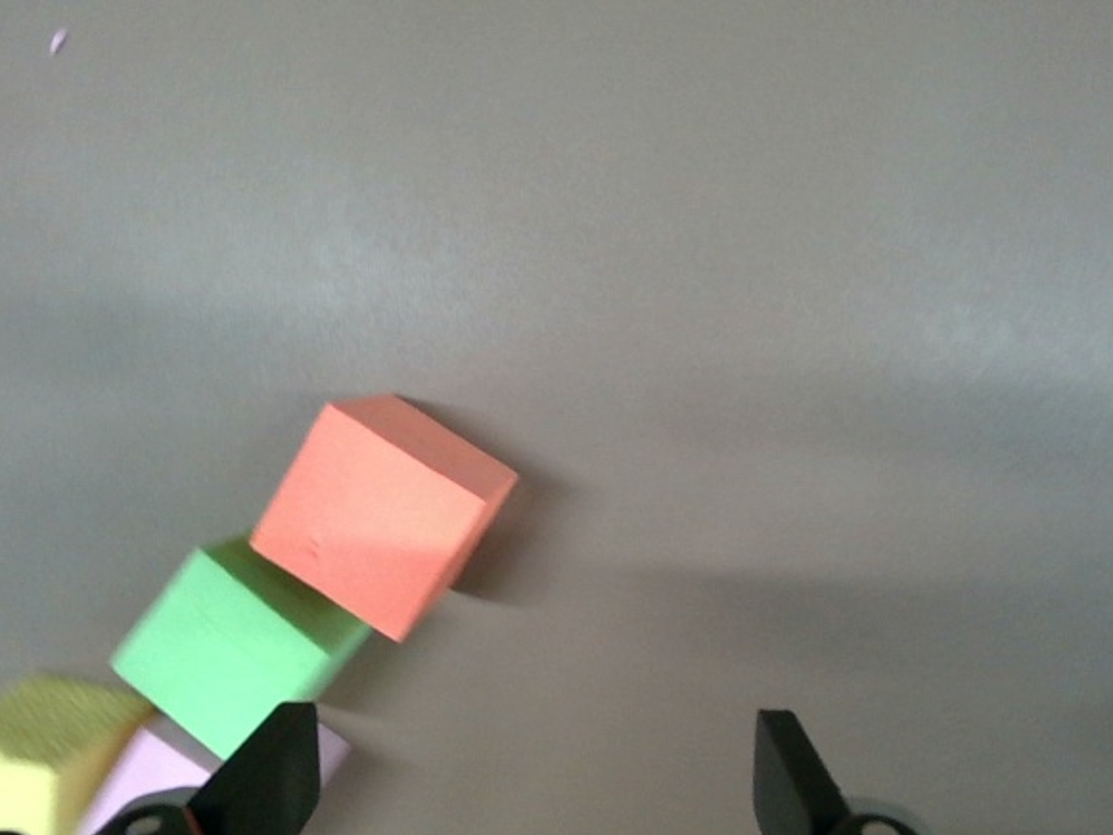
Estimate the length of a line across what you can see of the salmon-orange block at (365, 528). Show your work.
Real size ≈ 7.7 cm
Edge pixels: (323, 595), (435, 421)
Apparent size = sqrt((435 - 323)^2 + (595 - 421)^2) = 207 px
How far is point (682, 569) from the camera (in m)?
0.303
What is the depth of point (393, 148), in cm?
28.5
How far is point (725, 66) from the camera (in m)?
0.270
